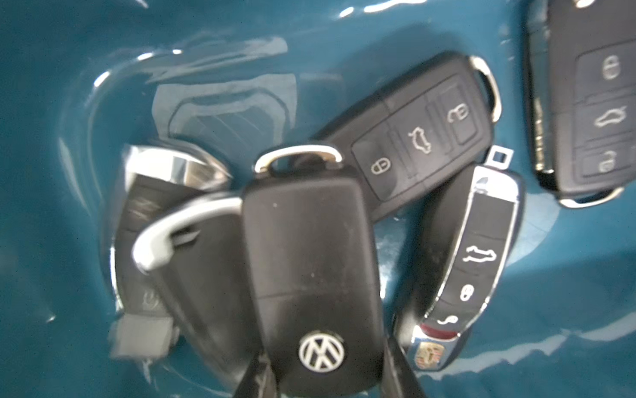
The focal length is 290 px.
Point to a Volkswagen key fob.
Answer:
(310, 264)

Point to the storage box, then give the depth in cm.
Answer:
[13,103], 7.3 cm

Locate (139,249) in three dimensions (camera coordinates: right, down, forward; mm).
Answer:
(-52, 13, 85)

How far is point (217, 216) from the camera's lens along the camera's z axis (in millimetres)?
84

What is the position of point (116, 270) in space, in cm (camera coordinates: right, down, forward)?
(-6.2, 2.0, 9.1)

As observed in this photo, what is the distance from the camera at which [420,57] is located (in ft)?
0.286

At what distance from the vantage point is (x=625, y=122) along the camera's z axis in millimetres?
86

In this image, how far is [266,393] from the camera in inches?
2.97

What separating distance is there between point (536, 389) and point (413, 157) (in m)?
0.099

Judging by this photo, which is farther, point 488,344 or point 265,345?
point 488,344

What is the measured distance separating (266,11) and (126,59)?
0.044m

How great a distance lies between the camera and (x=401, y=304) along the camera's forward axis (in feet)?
0.359

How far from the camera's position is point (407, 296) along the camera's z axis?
4.20 inches

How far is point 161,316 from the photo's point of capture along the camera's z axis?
99mm

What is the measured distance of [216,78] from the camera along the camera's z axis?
0.288 feet

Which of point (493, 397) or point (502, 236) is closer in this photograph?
point (502, 236)

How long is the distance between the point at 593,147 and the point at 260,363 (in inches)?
4.60

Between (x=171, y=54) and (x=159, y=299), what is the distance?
0.232ft
